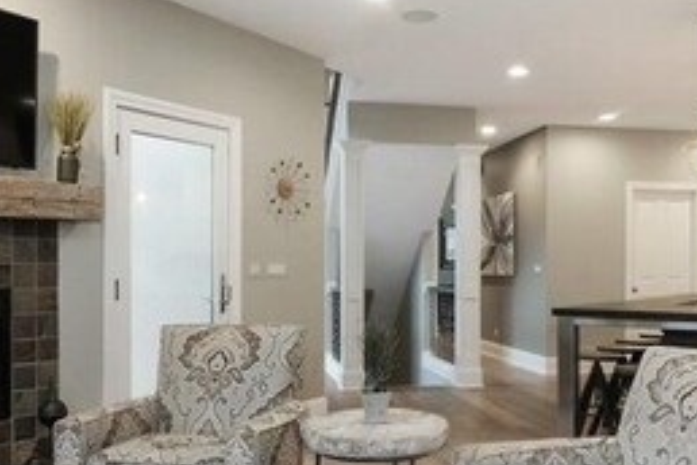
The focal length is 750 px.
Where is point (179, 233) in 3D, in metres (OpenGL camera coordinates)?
(-1.02, -0.02, -4.64)

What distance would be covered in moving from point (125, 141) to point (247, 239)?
1075 mm

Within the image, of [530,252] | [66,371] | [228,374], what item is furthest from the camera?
[530,252]

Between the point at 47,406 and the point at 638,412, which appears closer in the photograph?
the point at 638,412

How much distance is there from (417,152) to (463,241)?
101cm

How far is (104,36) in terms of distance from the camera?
13.8ft

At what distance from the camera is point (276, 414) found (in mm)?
2868

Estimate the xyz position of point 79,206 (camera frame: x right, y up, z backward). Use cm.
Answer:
(-131, 11, -378)

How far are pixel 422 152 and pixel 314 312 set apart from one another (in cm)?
266

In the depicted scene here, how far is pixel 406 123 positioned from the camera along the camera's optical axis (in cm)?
742

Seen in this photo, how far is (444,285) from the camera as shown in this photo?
8.71 meters

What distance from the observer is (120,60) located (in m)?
4.28

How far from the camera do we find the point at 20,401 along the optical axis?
3699 millimetres

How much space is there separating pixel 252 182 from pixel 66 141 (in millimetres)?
1494

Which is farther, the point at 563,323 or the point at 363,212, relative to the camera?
the point at 363,212

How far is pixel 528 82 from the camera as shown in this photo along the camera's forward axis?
6.36m

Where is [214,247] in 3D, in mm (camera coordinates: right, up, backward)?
(-842, -109, -4841)

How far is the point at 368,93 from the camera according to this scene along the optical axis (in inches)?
274

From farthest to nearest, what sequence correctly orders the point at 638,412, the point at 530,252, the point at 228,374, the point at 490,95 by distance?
the point at 530,252 > the point at 490,95 > the point at 228,374 > the point at 638,412

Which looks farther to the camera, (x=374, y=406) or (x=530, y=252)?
(x=530, y=252)

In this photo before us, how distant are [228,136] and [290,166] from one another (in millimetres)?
587

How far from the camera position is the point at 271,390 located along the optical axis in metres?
3.16

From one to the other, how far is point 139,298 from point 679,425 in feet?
10.2
